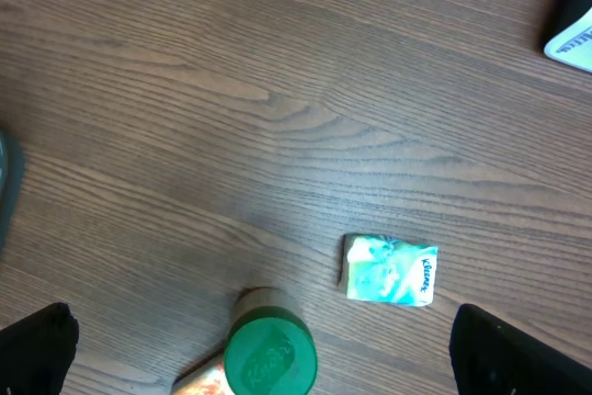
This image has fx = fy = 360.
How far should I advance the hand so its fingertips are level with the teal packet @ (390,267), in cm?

16.9 cm.

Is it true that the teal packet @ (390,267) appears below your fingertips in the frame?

No.

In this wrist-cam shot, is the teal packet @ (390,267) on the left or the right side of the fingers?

Right.

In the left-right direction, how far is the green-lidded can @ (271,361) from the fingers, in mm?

Right by 16 mm.

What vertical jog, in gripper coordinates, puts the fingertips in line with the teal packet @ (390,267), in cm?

Down by 10.8 cm.

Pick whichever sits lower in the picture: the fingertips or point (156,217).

The fingertips.

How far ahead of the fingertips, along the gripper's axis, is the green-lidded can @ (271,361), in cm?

9.5 cm.

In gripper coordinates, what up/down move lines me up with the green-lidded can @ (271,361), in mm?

Down by 131 mm.

